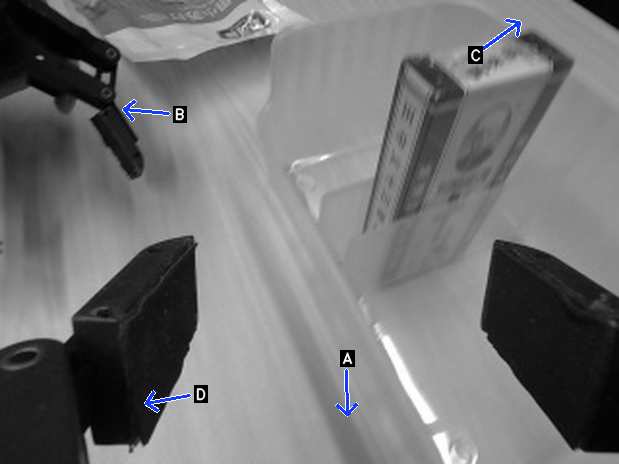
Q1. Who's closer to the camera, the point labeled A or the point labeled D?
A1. point labeled D

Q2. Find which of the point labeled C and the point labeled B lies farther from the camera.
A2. point labeled C

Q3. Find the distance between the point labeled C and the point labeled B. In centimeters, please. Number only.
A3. 37.9

